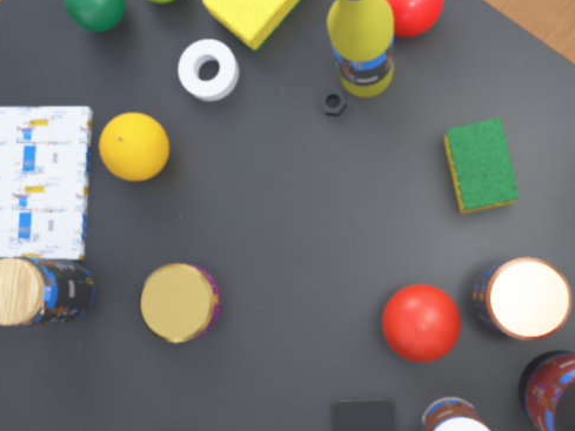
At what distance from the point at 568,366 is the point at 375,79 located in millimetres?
335

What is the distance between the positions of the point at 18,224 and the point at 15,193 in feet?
0.124

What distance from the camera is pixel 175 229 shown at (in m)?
0.748

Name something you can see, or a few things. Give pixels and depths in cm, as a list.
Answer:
- ball (94, 0): 72.7 cm
- nut (331, 95): 72.6 cm

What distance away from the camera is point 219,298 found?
0.722m

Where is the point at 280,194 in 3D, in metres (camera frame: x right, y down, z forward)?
(-0.008, -0.024, 0.733)

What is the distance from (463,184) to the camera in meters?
0.664

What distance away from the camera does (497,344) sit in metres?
0.677

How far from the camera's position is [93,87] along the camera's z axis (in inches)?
30.86

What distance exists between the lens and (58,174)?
30.23 inches

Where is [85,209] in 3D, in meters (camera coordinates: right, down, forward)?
(-0.236, -0.007, 0.765)

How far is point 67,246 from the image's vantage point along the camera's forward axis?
75.6 cm

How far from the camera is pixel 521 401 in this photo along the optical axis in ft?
2.143
